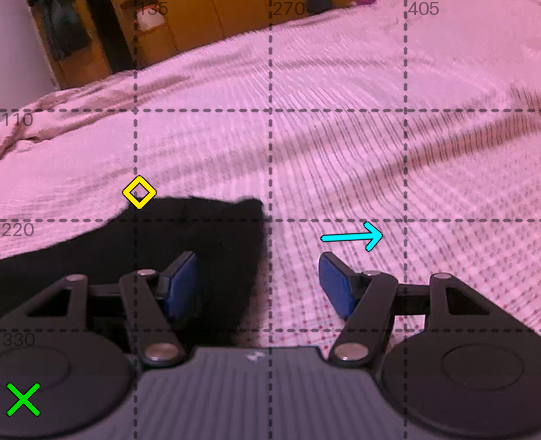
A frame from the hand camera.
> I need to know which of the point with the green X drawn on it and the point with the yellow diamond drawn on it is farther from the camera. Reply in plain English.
Of the point with the green X drawn on it and the point with the yellow diamond drawn on it, the one farther from the camera is the point with the yellow diamond drawn on it.
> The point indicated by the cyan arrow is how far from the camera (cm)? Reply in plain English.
The point indicated by the cyan arrow is at a depth of 19.0cm.
